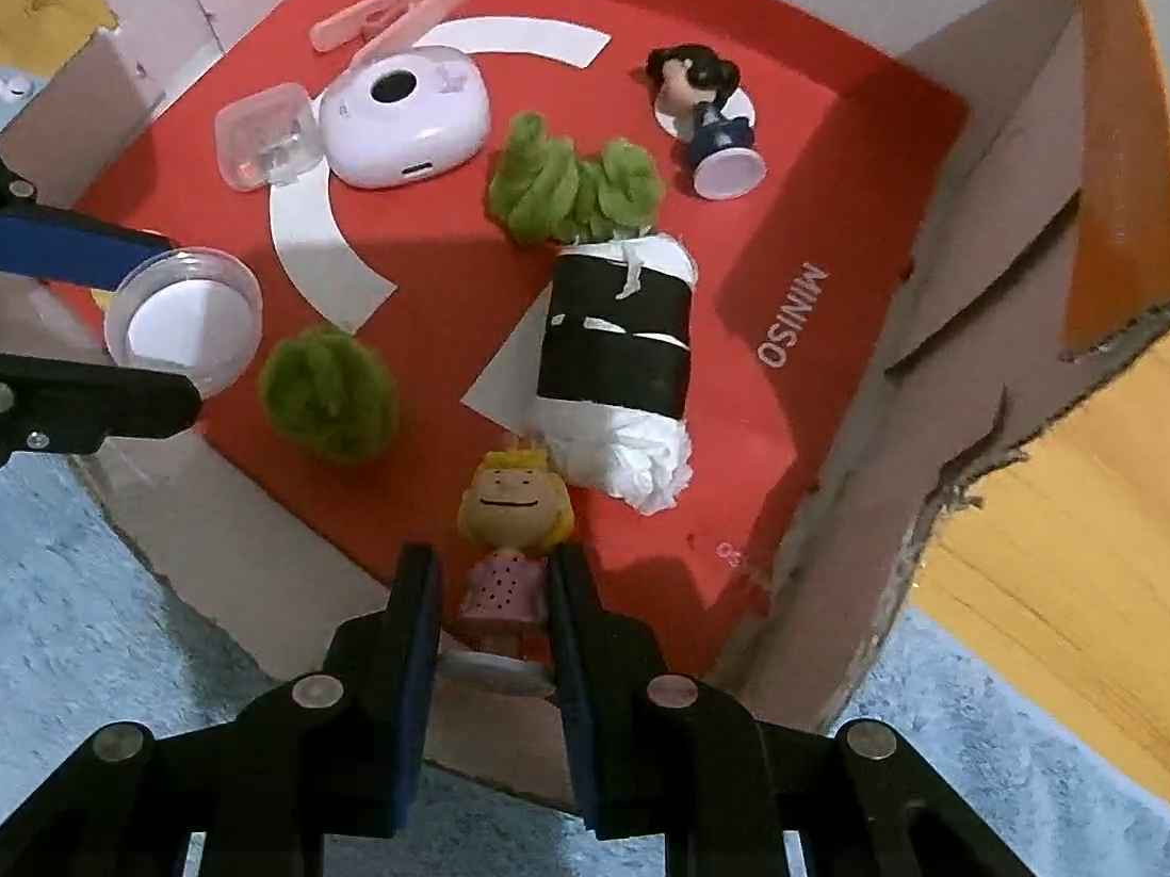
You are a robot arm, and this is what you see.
[request] Which of the cylindrical roll near (x=617, y=368) and the blue pile mat near (x=88, y=602) is at the greater distance from the camera?
(1) the cylindrical roll
(2) the blue pile mat
[reply] 2
[request] Verify: width of the cylindrical roll near (x=617, y=368) > 0.02 metres?
(1) No
(2) Yes
[reply] 2
[request] Which of the two, the dark-haired figurine near (x=700, y=117) or the fuzzy green ball near (x=328, y=394), is further from the camera?
(1) the fuzzy green ball
(2) the dark-haired figurine
[reply] 2
[request] Before I do anything, I need to know how wide the fuzzy green ball near (x=328, y=394) is.
(1) 0.02 metres
(2) 0.03 metres
[reply] 2
[request] whats closer to the camera the hard plastic blonde figurine near (x=510, y=538) or the glossy rounded lilac case near (x=409, y=128)
(1) the hard plastic blonde figurine
(2) the glossy rounded lilac case
[reply] 1
